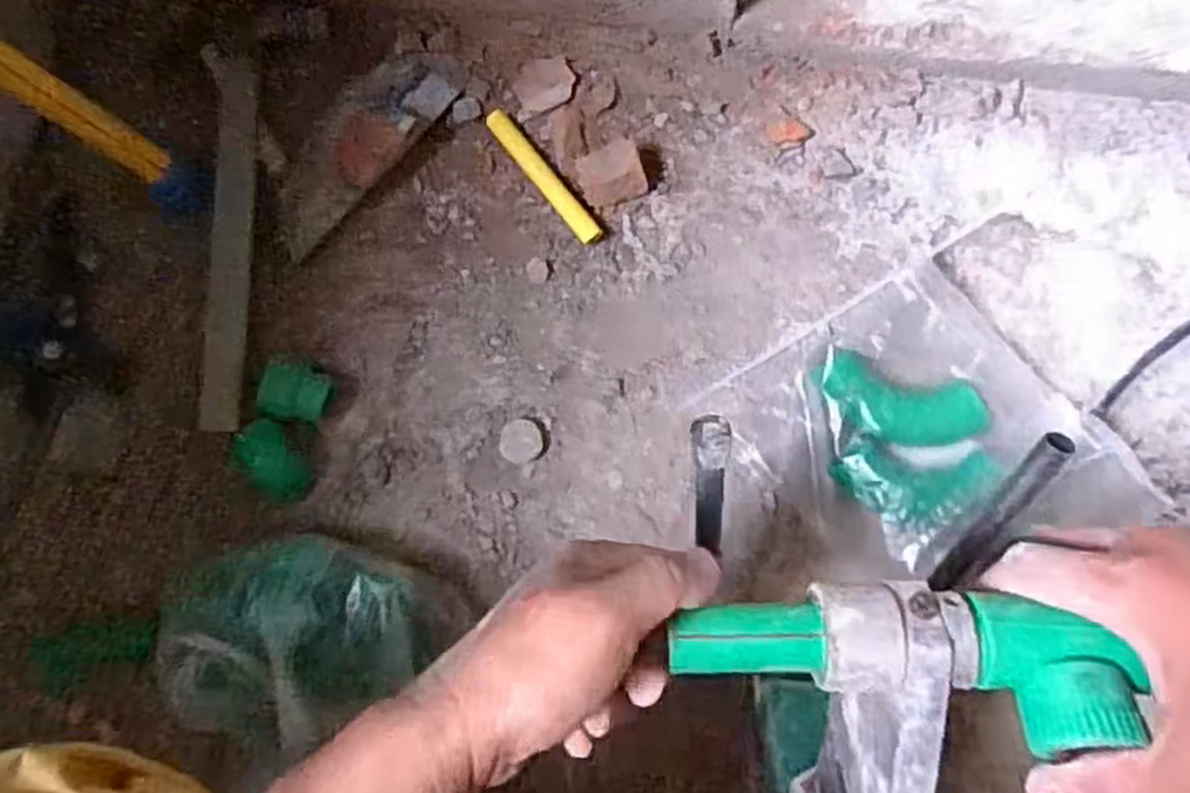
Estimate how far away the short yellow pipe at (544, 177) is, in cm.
60.8
